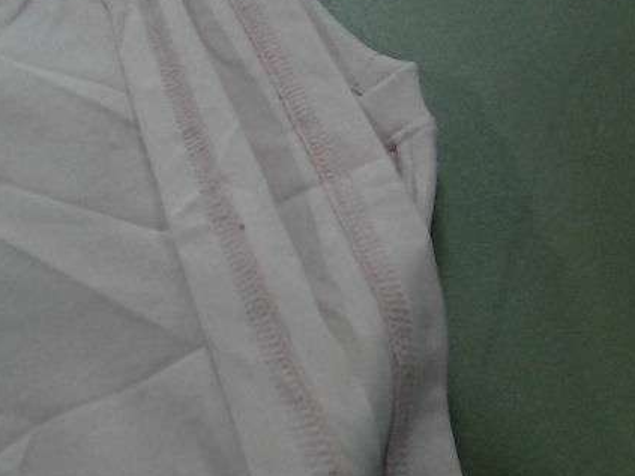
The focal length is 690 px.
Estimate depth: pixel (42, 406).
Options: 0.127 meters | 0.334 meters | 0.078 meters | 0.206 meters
0.206 meters
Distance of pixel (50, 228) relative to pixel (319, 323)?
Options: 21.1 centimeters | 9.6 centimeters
9.6 centimeters
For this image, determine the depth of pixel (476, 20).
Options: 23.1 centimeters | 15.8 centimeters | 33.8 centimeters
23.1 centimeters
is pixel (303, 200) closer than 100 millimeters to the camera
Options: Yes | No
No
